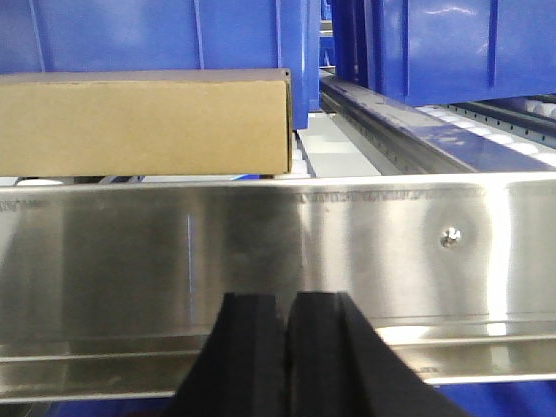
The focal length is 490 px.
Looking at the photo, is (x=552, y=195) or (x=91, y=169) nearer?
(x=552, y=195)

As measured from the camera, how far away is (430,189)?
0.196 m

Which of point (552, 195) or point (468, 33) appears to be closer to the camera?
point (552, 195)

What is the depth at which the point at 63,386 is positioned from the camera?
8.60 inches

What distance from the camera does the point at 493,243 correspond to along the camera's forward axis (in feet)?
0.672

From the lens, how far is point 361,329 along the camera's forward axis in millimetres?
96

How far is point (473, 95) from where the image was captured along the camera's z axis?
57.6 cm

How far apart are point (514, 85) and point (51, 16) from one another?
1.597ft

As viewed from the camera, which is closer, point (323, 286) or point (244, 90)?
point (323, 286)

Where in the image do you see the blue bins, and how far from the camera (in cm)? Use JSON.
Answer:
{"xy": [480, 27], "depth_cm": 54.6}

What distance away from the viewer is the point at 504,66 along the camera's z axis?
561mm

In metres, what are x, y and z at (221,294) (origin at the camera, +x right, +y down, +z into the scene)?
(-0.024, 0.036, 0.208)

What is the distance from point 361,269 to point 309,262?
0.86 inches

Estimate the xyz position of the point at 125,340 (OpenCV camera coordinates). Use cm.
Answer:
(-6.5, 5.6, 21.3)

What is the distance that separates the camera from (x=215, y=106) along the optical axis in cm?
27.1

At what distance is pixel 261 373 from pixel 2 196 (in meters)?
0.158

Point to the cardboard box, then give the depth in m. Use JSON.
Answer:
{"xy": [126, 123], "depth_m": 0.277}

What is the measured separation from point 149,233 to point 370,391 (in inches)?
5.61

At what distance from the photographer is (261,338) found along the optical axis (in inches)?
3.68
